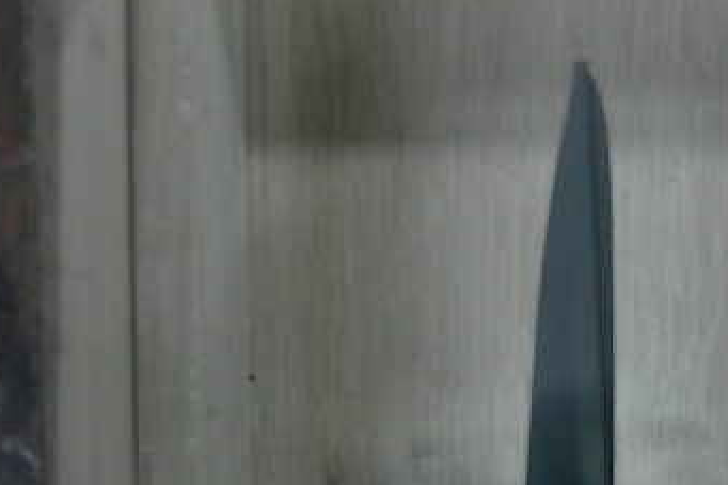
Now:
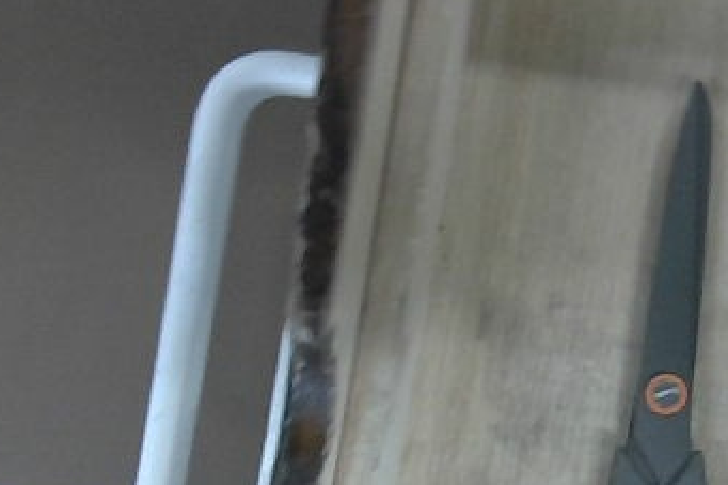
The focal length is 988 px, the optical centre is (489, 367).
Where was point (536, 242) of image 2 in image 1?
[383, 375]
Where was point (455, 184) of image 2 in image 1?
[260, 316]
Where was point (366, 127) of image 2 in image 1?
[61, 325]
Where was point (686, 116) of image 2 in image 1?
[551, 176]
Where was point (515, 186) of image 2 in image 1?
[341, 306]
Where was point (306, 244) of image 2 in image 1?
out of view
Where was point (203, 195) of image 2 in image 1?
out of view
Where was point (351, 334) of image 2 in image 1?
out of view
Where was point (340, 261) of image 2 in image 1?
out of view
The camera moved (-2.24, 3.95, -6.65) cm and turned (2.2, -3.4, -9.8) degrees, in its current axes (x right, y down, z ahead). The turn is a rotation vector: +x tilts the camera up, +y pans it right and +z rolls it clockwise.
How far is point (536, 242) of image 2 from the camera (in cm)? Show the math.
Match in image 1: (383, 375)
Lens distortion: small
Without the rotation = (383, 375) rotated by (-2.2, 3.4, 9.8) degrees = (439, 400)
Shift in y = 400 - 242 = 158 px
Pixels from centre = 400 - 367 = 33 px
Depth = (focal length * move down - pixels from centre * move ahead) / shift = (988 * 3.95 - 33 * (-6.65)) / 158 = (3902.6 - (-219.45)) / 158 = 4122.05 / 158 = 26.1 cm
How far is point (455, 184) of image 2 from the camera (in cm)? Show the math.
Match in image 1: (260, 316)
Lens distortion: small
Without the rotation = (260, 316) rotated by (-2.2, 3.4, 9.8) degrees = (330, 321)
Shift in y = 321 - 184 = 137 px
Pixels from centre = 321 - 367 = -46 px
Depth = (focal length * move down - pixels from centre * move ahead) / shift = (988 * 3.95 - (-46) * (-6.65)) / 137 = (3902.6 - 305.9) / 137 = 3596.7 / 137 = 26.3 cm
